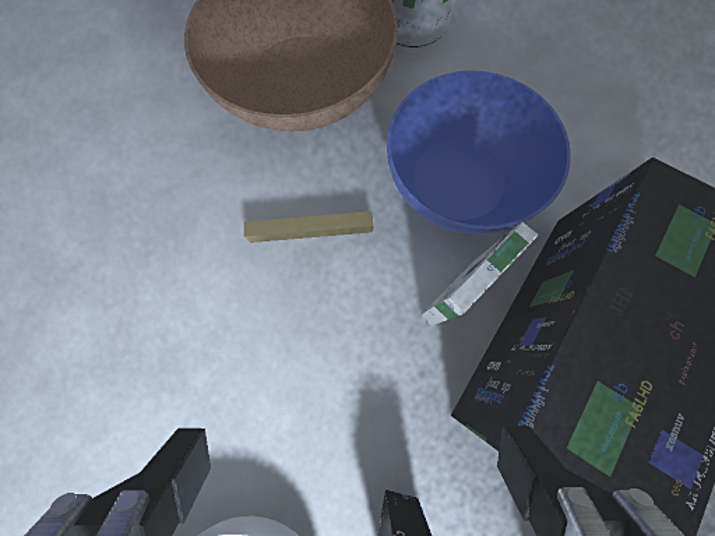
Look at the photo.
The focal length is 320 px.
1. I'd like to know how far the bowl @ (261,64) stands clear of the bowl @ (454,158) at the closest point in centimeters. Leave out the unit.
3
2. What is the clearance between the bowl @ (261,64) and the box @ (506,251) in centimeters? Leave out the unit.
16
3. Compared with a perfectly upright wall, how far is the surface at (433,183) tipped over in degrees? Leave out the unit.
90
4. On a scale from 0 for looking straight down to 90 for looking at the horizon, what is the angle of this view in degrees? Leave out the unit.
15
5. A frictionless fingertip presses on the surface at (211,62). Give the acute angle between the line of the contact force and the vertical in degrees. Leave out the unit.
56
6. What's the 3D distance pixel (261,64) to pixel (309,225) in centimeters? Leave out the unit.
19
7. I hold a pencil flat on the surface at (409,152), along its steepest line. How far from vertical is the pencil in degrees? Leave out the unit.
39
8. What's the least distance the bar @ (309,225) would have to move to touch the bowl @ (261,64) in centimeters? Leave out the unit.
7
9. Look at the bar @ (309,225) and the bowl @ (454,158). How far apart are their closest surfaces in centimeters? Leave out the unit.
3
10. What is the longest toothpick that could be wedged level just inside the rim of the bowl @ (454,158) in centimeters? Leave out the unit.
13
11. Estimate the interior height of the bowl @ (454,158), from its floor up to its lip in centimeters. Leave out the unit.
5
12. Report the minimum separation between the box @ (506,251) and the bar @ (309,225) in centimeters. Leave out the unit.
8
